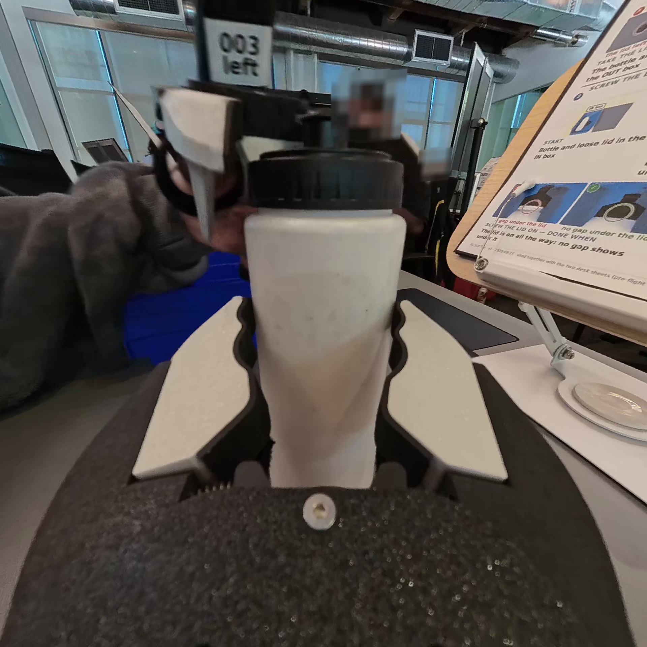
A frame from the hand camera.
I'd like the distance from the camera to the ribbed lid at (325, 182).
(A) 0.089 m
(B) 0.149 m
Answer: A
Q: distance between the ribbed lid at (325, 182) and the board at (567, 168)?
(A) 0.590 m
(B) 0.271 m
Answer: B
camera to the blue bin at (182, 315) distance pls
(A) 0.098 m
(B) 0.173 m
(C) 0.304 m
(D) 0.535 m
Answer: C
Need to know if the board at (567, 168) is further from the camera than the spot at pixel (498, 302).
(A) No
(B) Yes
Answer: A
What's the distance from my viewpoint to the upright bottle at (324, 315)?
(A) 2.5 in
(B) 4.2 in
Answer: B
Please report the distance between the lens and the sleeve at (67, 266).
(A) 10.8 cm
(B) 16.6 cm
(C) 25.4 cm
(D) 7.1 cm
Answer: C
